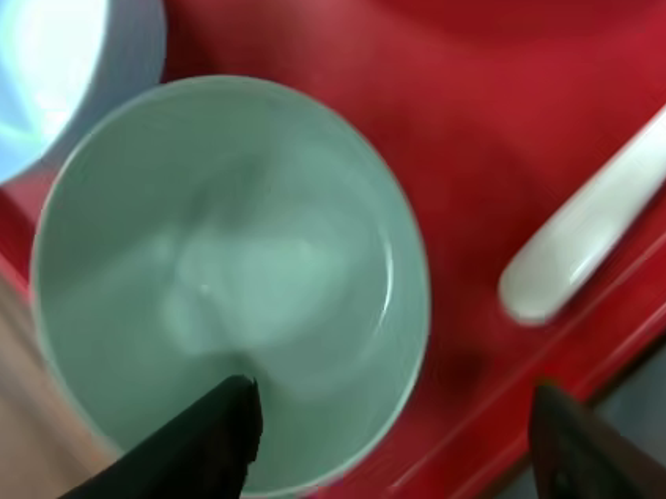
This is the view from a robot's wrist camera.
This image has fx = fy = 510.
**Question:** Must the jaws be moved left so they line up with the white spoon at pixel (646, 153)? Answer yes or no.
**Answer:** no

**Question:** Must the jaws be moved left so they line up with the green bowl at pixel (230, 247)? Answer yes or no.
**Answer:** yes

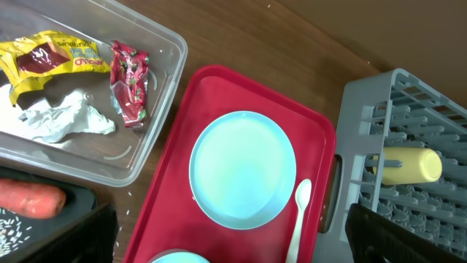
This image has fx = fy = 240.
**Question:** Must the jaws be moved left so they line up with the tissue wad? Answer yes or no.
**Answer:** yes

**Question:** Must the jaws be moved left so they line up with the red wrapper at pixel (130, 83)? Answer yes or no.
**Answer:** yes

